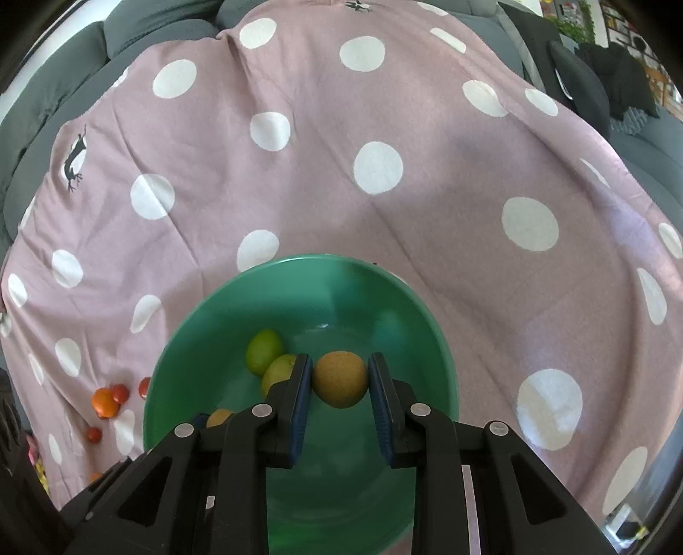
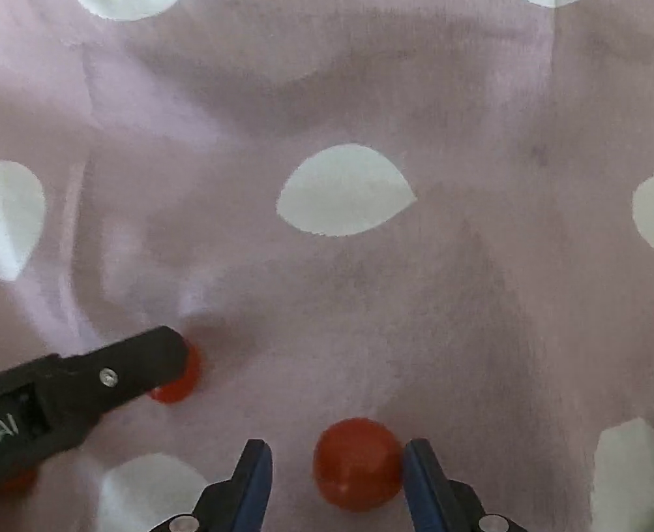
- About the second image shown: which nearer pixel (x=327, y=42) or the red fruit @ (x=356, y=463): The red fruit @ (x=356, y=463)
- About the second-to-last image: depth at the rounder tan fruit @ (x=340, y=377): 10.4 cm
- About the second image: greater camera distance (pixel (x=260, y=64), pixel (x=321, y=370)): Pixel (x=260, y=64)
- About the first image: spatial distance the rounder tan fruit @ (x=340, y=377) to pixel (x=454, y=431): 5.2 cm
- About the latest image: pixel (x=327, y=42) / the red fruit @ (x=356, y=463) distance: 18.0 cm
